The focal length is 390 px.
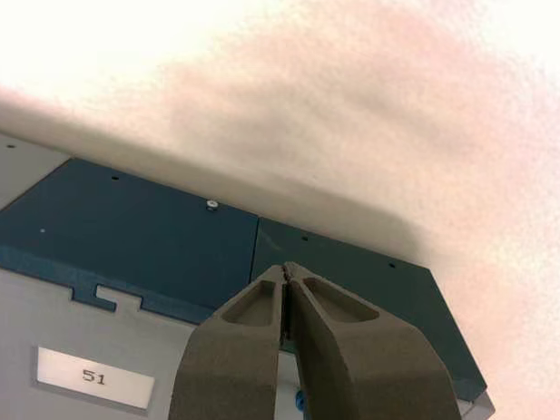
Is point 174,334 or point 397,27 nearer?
point 174,334

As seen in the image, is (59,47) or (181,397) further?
(59,47)

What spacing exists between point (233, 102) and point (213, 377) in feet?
0.46

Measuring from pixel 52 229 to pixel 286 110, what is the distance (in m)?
0.11

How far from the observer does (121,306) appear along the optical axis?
0.13 m

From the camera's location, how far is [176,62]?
17.3 cm

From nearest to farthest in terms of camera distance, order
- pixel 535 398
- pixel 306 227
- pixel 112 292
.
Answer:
pixel 112 292 → pixel 306 227 → pixel 535 398

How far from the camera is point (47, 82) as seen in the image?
0.584 feet

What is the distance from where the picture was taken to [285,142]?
7.49 inches

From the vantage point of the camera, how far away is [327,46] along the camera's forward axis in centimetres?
16.9

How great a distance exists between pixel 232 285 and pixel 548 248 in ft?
0.59

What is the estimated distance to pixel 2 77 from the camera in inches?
6.97

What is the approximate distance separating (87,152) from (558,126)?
0.23 m

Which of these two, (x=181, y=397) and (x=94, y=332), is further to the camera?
(x=94, y=332)

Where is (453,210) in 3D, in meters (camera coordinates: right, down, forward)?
(0.090, 0.001, 0.207)

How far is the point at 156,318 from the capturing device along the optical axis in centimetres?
13.4

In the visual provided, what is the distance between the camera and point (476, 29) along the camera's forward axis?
166 millimetres

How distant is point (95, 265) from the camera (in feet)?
0.43

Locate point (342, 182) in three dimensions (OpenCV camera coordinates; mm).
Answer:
(32, -14, 200)

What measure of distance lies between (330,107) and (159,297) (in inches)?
4.48

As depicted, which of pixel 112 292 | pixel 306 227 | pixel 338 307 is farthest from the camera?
pixel 306 227

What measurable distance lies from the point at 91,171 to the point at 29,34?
0.07 meters

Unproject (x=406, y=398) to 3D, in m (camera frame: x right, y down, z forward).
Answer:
(0.023, 0.034, 0.071)
